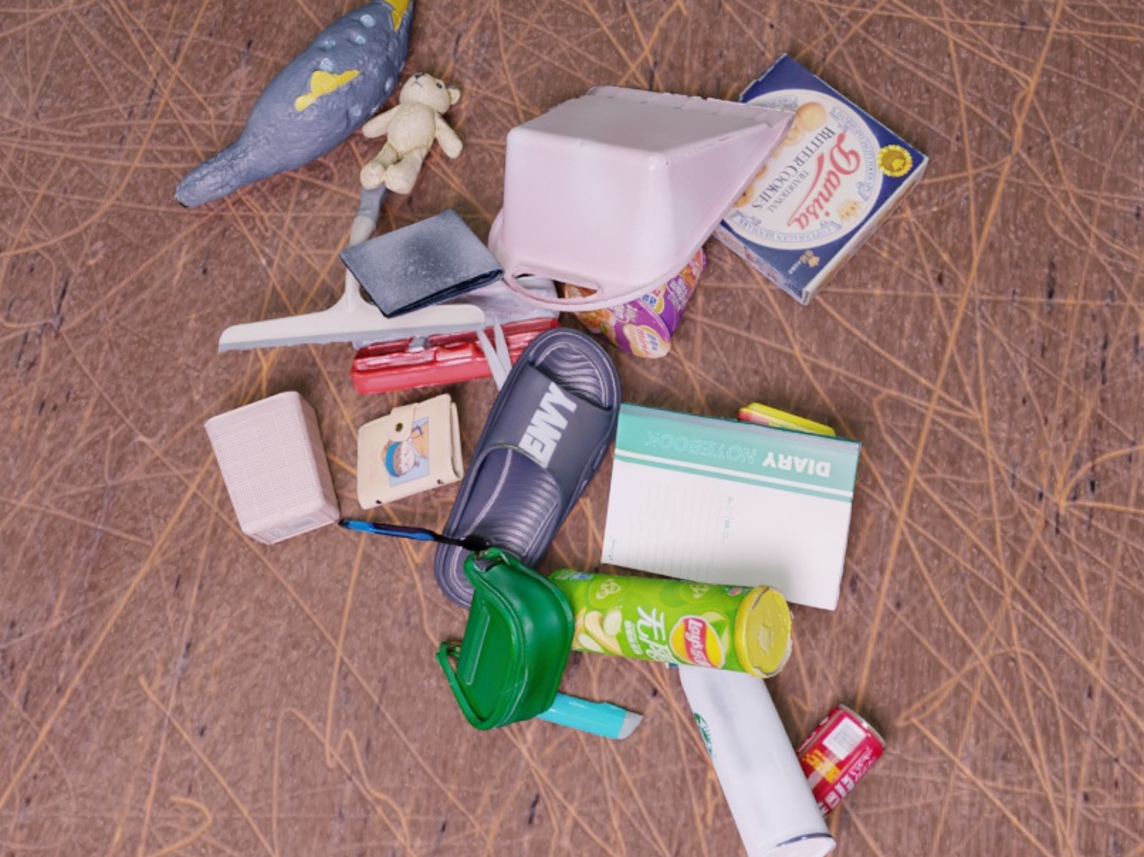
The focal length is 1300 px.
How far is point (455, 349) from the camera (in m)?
1.165
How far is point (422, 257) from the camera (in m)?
1.148
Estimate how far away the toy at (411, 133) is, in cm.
127.4
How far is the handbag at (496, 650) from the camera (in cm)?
109.9
